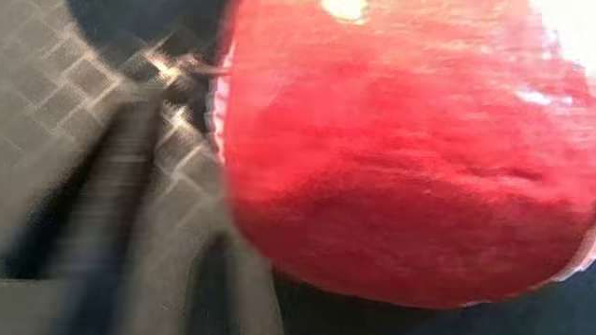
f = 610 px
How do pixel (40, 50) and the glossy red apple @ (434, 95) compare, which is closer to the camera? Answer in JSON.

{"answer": "glossy red apple @ (434, 95)"}

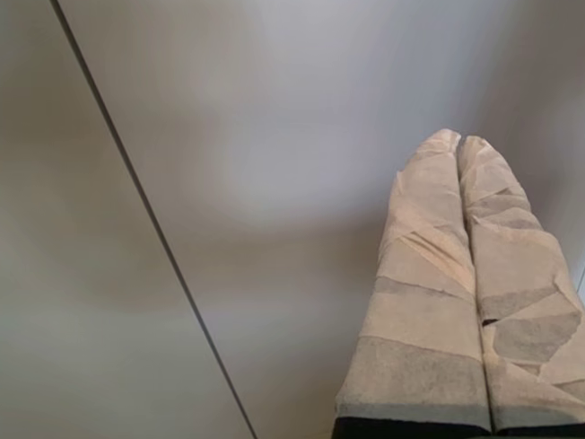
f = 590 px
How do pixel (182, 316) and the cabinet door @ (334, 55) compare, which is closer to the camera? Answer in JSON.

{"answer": "cabinet door @ (334, 55)"}

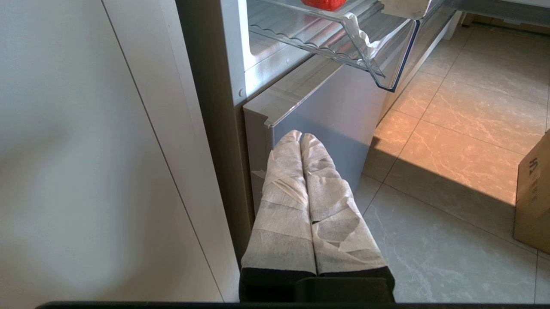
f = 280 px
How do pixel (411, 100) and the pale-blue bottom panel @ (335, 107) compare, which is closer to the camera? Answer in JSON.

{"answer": "pale-blue bottom panel @ (335, 107)"}

